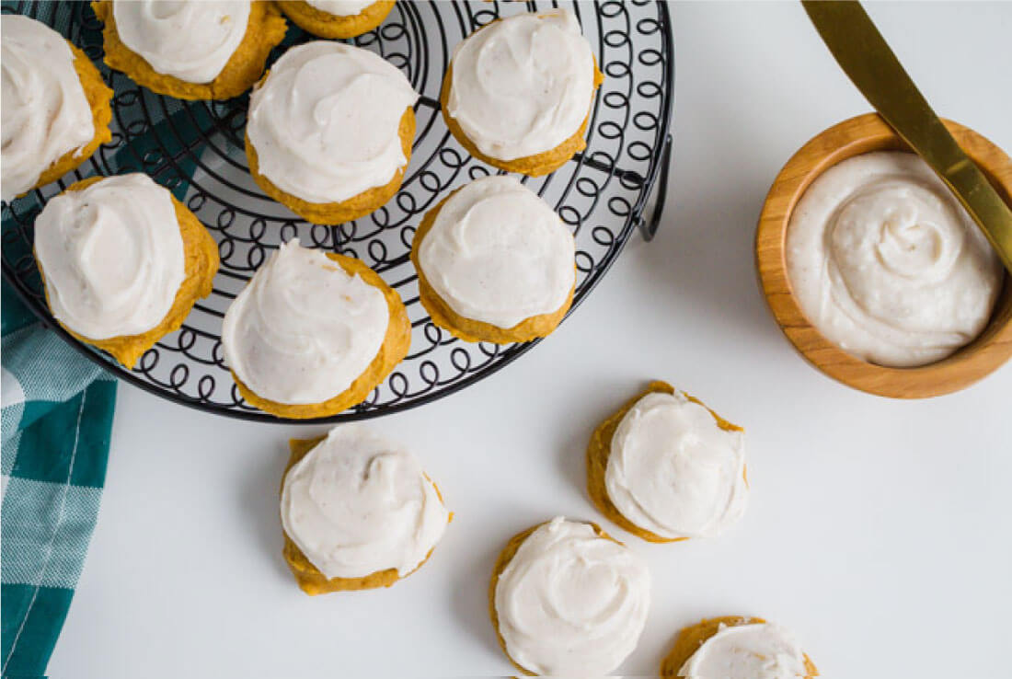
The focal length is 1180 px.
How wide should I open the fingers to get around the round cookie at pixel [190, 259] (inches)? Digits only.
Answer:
2.5
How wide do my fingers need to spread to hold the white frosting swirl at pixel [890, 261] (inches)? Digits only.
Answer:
3.3
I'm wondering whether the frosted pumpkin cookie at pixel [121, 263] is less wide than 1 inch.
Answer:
nope
